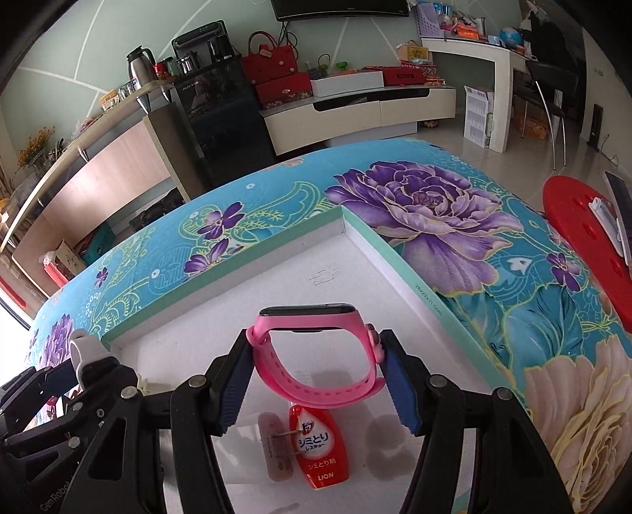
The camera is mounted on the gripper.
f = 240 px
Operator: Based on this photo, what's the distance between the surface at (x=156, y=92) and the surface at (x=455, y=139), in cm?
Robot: They're about 183.3 centimetres apart.
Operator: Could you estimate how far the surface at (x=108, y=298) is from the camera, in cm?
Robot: The camera is 25.5 centimetres from the surface at (x=108, y=298).
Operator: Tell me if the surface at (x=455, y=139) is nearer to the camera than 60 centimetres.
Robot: no
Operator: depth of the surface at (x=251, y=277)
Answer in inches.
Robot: About 8.6 inches.
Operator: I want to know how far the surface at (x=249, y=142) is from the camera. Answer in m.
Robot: Looks like 1.047 metres.
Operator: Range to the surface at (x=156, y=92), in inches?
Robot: It's roughly 31.9 inches from the lens.
